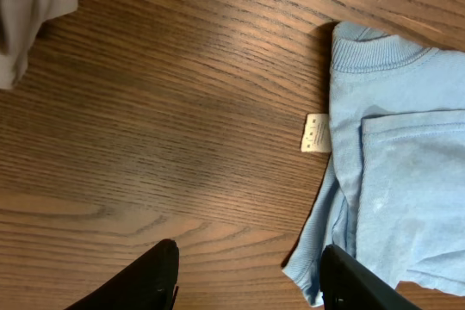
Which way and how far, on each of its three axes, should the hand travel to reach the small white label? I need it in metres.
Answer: 0.043 metres to the right, 0.001 metres up and 0.101 metres forward from the fingertips.
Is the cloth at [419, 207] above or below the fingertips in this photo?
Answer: In the photo, the cloth at [419, 207] is above the fingertips.
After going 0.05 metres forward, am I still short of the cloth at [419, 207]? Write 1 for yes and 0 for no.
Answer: 1
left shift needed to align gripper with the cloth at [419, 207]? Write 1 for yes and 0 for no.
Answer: 0
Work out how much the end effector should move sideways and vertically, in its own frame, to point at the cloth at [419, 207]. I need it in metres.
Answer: The alignment correction needed for the cloth at [419, 207] in gripper coordinates is 0.120 metres to the right and 0.047 metres down.
